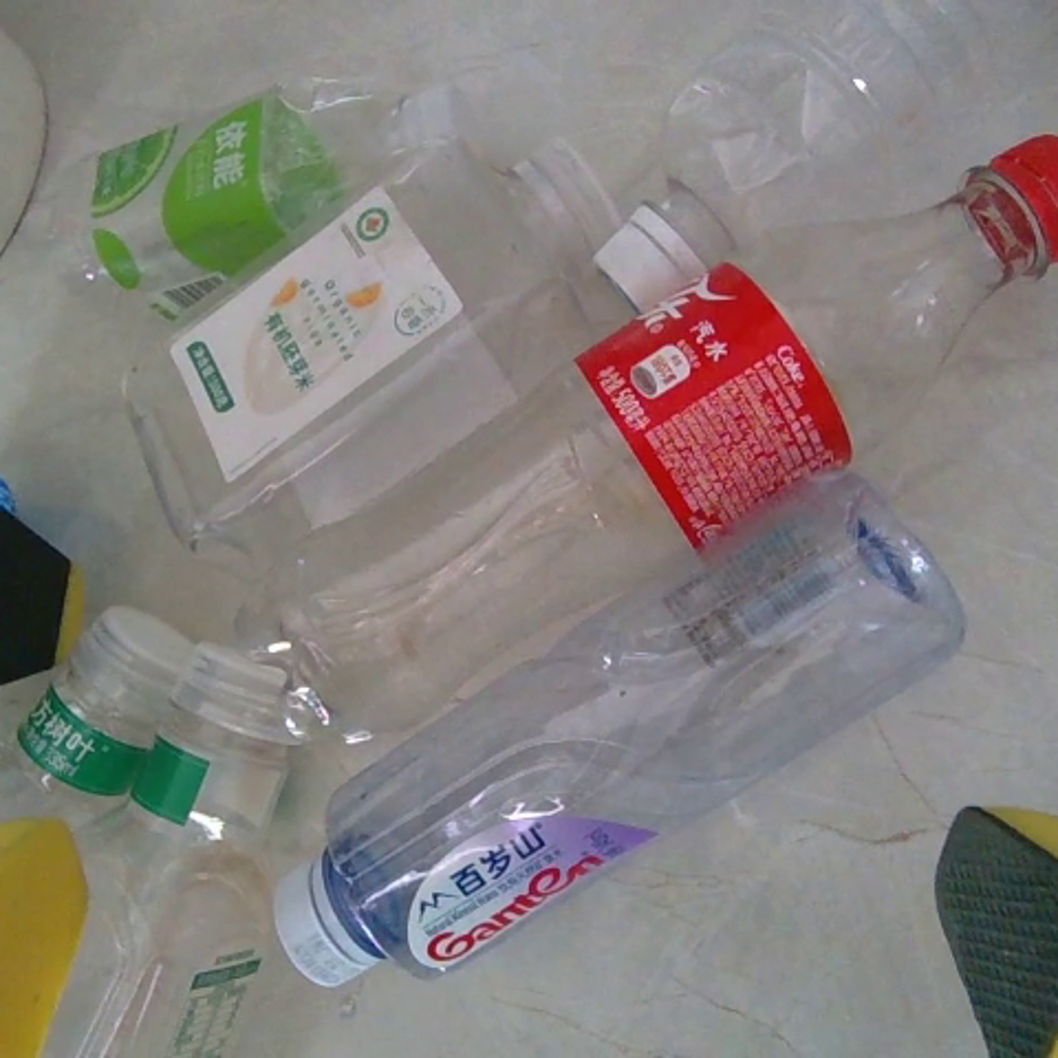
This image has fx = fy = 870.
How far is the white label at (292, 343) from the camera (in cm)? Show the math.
True size ≈ 8.6 cm
Opposite edges: (198, 414), (422, 247)
Size in pixels = √((422 - 198)² + (414 - 247)²) = 279 px
Depth = focal length × true size / size in pixels = 870 × 8.6 / 279 = 26.8 cm
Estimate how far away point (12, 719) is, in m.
0.33
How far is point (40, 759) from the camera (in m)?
0.26
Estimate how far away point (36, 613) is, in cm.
27.1
